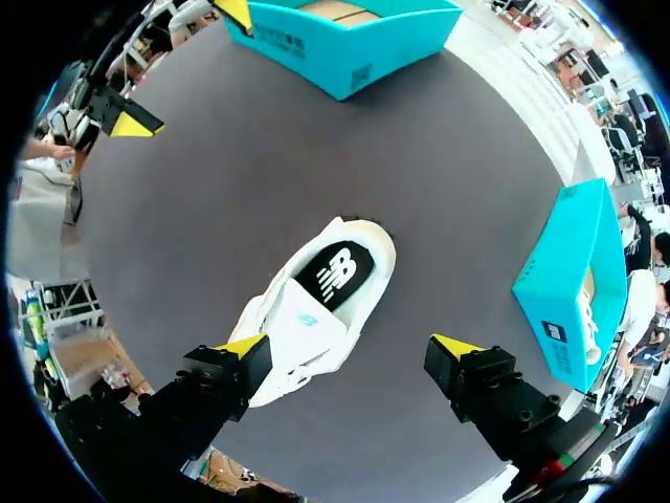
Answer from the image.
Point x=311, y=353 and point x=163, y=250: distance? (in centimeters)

29.0

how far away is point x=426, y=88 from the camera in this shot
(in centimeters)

28.6

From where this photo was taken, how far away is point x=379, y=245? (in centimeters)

16.5

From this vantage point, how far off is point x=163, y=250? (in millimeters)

257

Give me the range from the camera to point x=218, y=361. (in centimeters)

6.2

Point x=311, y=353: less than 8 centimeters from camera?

no

